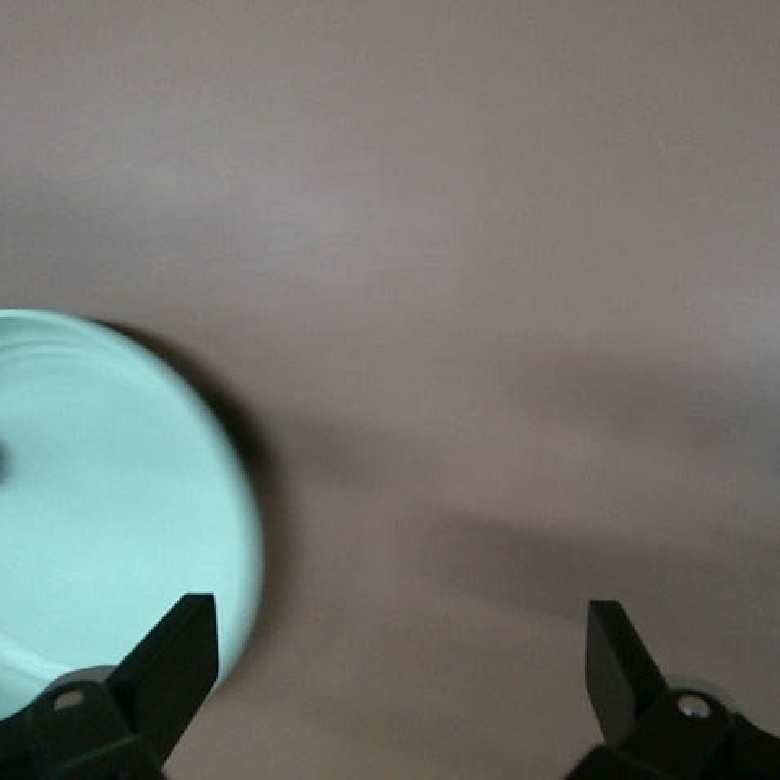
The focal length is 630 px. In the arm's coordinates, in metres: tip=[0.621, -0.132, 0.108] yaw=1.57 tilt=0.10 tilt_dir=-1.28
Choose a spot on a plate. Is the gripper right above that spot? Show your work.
Plate: pixel (114, 511)
Where the gripper would land: (444, 508)
Gap right in the image: about -0.152 m
Gap up in the image: about -0.003 m
Image right, in the arm's axes = (cos(yaw), sin(yaw)) = (cos(1.57), sin(1.57)) = (0.001, 1.000)
Image up, in the arm's axes = (-sin(yaw), cos(yaw)) = (-1.000, 0.001)
Move = gap right * image right + gap up * image up = -0.152 * (0.001, 1.000) + (-0.003) * (-1.000, 0.001) = (0.003, -0.152) m
Target = tip + move = (0.621, -0.132) + (0.003, -0.152) = (0.624, -0.284) m
Distance to move = sqrt(0.003^2 + (-0.152)^2) = 0.152 m
Lined up (within 0.02 m)? 0.152 >= 0.02, so no
